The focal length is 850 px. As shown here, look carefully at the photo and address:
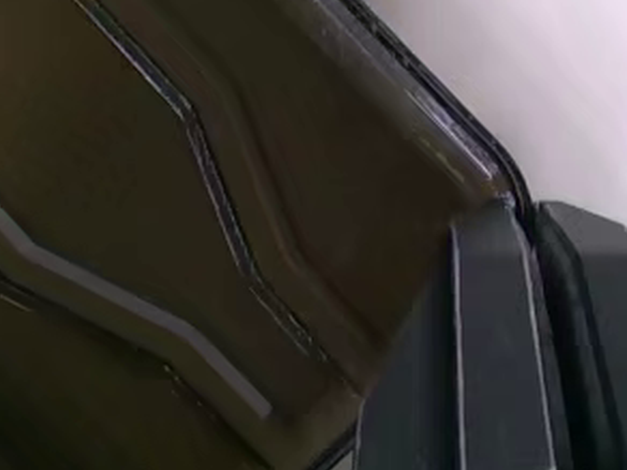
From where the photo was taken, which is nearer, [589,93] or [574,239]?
[574,239]

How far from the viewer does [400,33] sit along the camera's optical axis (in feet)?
0.351

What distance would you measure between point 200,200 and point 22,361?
30 mm

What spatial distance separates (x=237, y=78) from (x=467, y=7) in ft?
0.103

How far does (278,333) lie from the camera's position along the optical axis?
107 millimetres

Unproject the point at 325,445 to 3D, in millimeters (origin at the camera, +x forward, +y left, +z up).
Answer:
(105, -2, -25)

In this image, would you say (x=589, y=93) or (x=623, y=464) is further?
(x=589, y=93)

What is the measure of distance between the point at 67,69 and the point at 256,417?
0.051m

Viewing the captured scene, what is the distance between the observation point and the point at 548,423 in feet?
0.199

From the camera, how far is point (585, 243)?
0.247 ft

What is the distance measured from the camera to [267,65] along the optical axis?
4.24 inches

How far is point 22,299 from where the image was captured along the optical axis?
0.369ft

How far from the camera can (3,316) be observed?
0.370 ft

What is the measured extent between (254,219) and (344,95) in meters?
0.019

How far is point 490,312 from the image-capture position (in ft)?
0.227

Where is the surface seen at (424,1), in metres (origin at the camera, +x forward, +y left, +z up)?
(0.109, -0.015, 0.031)

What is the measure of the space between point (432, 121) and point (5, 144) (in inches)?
2.19

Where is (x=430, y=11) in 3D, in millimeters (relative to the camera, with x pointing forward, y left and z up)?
(108, -15, 29)

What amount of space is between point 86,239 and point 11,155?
1.5cm

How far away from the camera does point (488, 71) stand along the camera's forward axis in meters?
0.107
